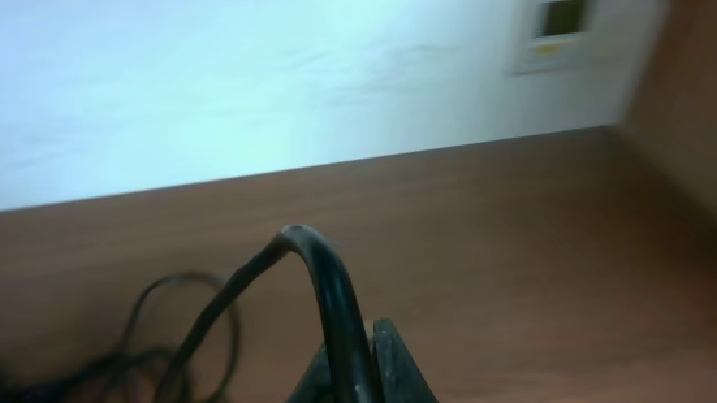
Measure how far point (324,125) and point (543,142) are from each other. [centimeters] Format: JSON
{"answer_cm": 39.6}

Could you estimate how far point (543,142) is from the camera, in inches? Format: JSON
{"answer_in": 29.6}

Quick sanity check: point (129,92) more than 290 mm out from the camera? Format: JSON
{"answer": true}

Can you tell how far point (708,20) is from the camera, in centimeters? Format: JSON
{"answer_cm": 57.2}

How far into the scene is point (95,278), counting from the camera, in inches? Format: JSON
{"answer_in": 22.5}

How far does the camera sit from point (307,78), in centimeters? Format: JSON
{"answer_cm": 61.6}

